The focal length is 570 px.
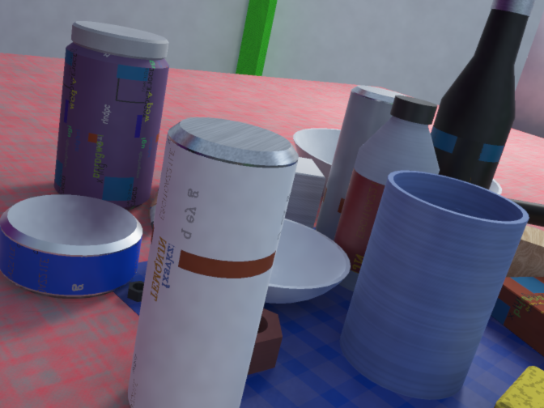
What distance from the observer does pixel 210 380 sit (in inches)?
9.31

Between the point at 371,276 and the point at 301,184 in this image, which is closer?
the point at 371,276

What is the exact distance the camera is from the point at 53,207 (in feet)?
1.184

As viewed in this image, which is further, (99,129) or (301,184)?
(301,184)

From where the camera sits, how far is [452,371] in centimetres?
31.4

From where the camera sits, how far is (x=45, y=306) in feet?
1.052

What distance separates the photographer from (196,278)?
21.9 centimetres

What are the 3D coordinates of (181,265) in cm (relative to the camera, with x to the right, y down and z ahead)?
(-3.5, 2.4, 21.9)

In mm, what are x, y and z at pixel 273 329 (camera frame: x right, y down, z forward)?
(1, 68, 310)

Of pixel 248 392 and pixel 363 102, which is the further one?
pixel 363 102

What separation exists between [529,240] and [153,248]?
1.148 feet

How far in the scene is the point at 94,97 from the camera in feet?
1.381

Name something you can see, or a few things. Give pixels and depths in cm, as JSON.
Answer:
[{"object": "can", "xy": [69, 246], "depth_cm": 31.9}, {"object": "jar", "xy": [111, 112], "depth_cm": 42.6}, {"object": "nut", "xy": [135, 291], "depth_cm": 34.3}]

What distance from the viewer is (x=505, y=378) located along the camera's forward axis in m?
0.354

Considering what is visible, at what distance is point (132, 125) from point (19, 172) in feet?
0.441

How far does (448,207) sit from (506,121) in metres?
0.142

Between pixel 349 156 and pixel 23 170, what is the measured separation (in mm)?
288

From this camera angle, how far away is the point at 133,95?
1.400ft
